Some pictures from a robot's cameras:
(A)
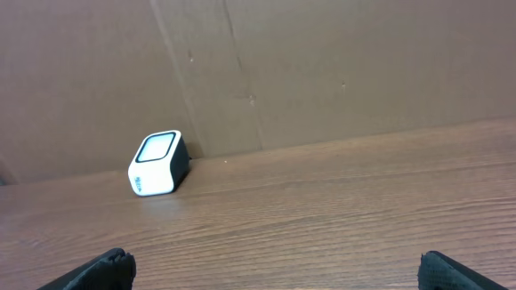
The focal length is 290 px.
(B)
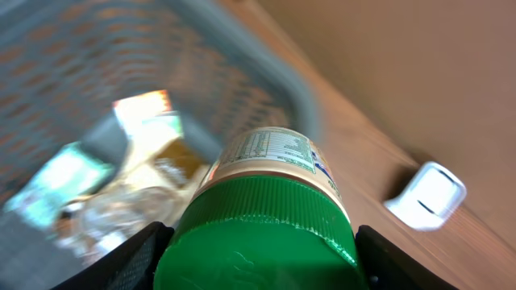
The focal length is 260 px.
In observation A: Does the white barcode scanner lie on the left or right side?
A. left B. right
A
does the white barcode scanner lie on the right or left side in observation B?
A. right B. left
A
